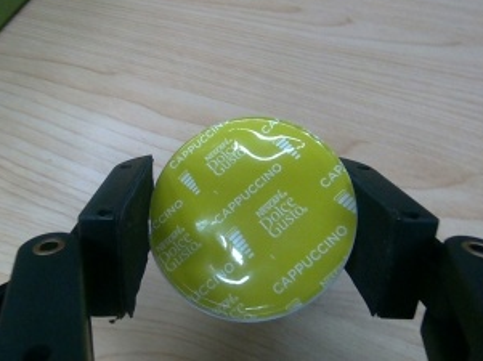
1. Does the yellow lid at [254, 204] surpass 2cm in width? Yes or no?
Yes.
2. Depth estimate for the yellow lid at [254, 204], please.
8.2cm.
